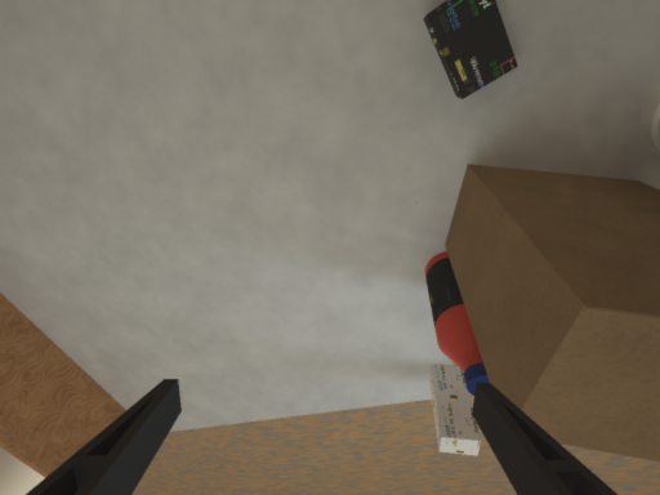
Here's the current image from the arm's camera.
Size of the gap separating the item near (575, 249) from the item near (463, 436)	21.2 centimetres
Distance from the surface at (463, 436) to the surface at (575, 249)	33.0 centimetres
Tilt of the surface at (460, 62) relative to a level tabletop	0 degrees
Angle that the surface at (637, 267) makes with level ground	90 degrees
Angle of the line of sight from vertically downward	31 degrees
